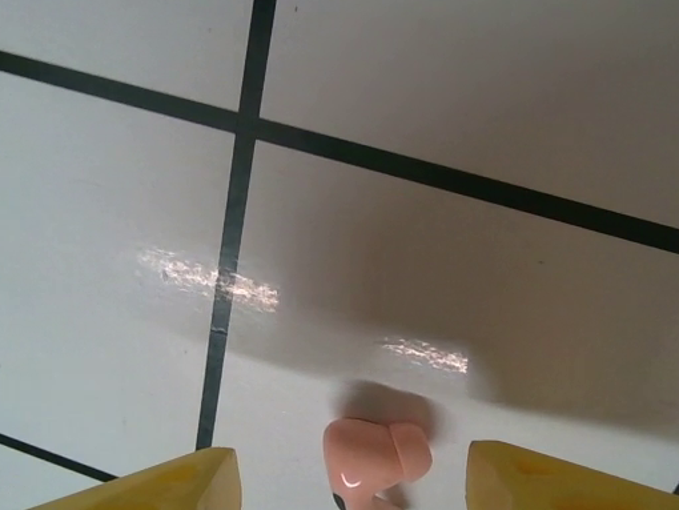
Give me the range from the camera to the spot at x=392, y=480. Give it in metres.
0.104 metres.
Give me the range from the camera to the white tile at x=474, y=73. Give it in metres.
0.085 metres.
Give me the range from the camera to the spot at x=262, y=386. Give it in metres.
0.115 metres.
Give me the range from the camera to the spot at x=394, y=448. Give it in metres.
0.102 metres.
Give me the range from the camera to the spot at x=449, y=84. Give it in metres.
0.086 metres.
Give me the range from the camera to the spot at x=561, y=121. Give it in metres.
0.084 metres.
